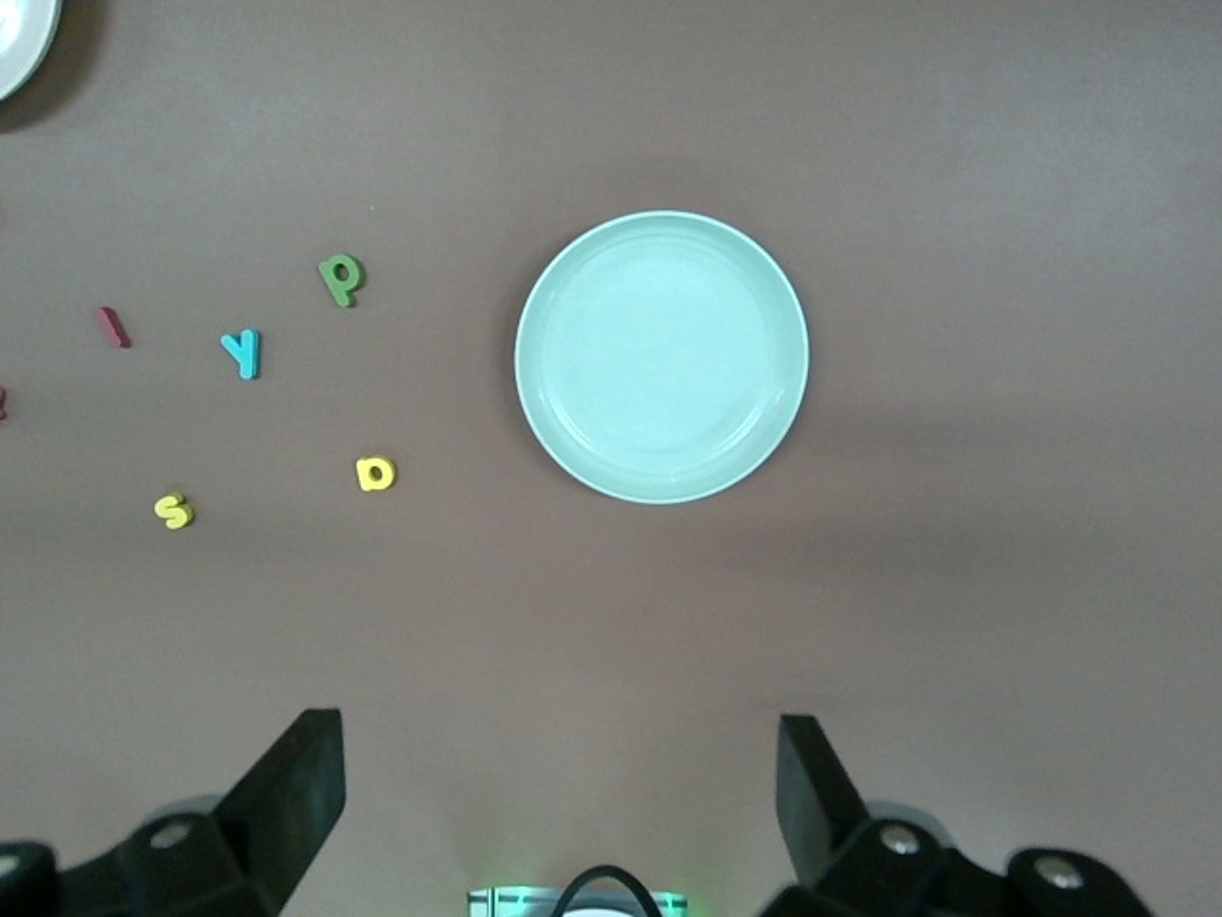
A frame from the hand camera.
Q: Check whether the width of the blue plate at x=663, y=354 is under 30 cm. (yes/no)
A: Yes
Q: The blue plate at x=663, y=354 is how far from the camera? Tell me briefly.
A: Somewhere near 51.7 cm.
